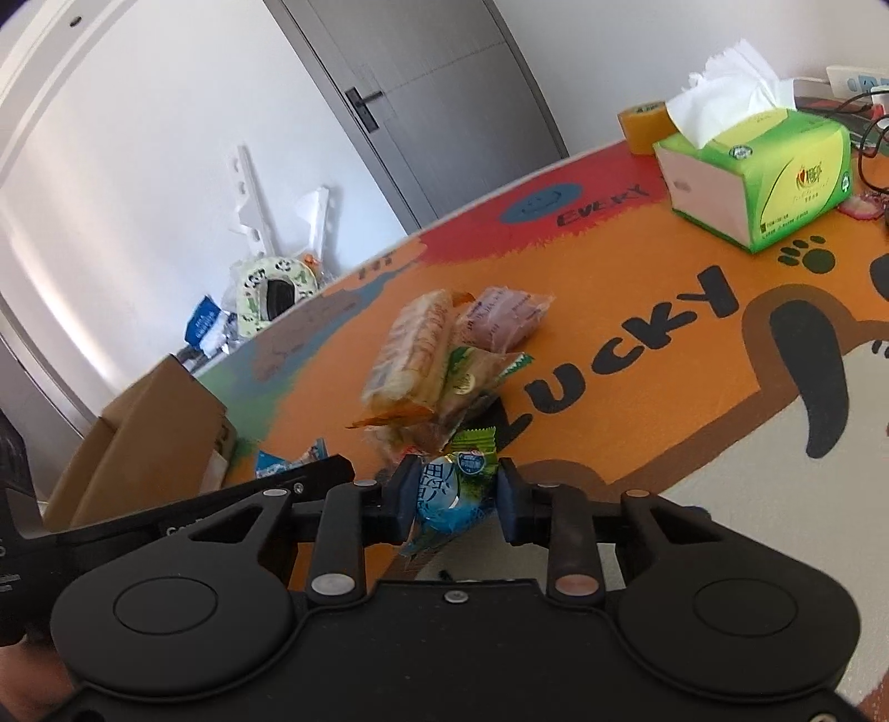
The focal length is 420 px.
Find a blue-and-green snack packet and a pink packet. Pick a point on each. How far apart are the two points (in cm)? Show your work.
Blue-and-green snack packet: at (453, 492), depth ≈ 12.5 cm
Pink packet: at (503, 320), depth ≈ 23.0 cm
Difference in the image plane ≈ 7.0 cm
Depth difference = 23.0 - 12.5 = 10.5 cm
Distance = √(difference in the image plane² + depth difference²) = √(7.0² + 10.5²) = 12.6 cm
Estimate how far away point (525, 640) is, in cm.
4.6
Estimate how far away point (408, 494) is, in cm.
11.0
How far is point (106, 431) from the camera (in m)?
0.309
